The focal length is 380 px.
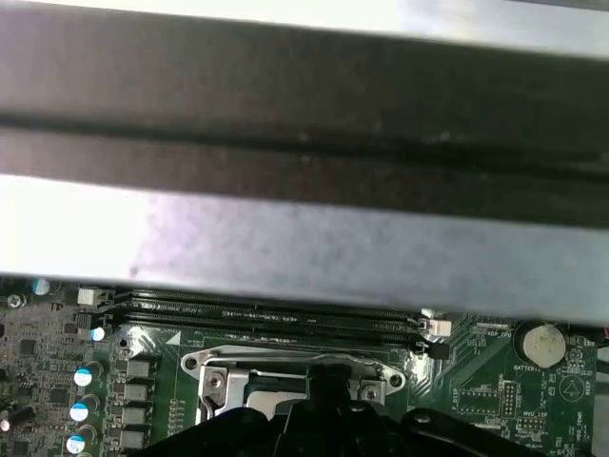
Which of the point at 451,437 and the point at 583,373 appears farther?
the point at 583,373

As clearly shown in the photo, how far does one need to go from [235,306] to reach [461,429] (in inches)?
3.96

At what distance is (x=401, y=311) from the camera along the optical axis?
0.172 metres

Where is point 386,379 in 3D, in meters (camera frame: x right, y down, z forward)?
(0.039, 0.067, 0.172)

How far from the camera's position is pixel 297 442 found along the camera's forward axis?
0.286 ft

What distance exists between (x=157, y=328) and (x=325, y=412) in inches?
3.82

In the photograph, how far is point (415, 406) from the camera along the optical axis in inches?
6.88

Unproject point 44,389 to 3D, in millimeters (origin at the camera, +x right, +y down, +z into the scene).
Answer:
(-117, 71, 169)

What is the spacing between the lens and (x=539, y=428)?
0.175 metres

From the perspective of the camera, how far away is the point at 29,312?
0.170 m

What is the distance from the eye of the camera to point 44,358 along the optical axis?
0.170 metres

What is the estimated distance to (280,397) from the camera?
0.536 ft

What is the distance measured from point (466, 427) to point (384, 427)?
23 millimetres

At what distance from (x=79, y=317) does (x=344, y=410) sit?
0.114 m

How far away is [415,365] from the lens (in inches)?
6.87

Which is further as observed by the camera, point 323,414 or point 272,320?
point 272,320

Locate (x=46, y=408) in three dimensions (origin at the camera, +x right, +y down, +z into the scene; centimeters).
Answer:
(-11.6, 8.0, 16.9)

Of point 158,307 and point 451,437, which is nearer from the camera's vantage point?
point 451,437

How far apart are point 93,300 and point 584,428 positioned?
229 mm

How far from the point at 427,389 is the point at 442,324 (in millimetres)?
38

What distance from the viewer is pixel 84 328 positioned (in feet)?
0.508
